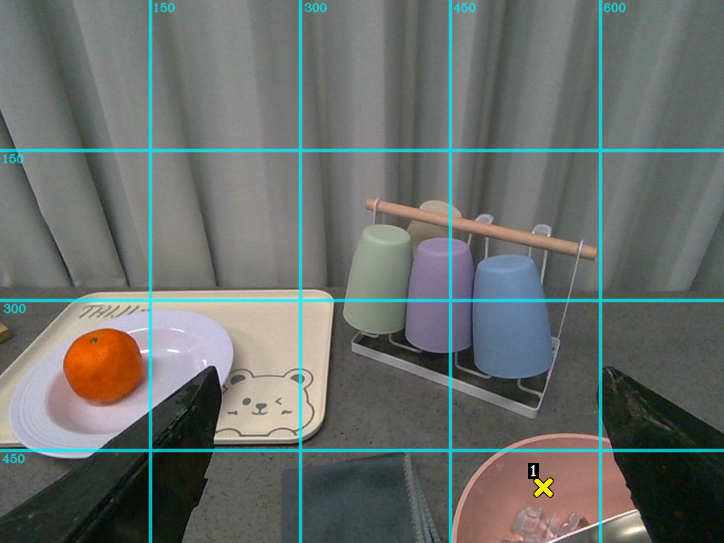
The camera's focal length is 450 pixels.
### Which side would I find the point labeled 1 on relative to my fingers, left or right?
right

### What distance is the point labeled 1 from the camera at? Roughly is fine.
around 13 in

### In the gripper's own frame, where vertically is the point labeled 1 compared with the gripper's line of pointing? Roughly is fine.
down by 9 in

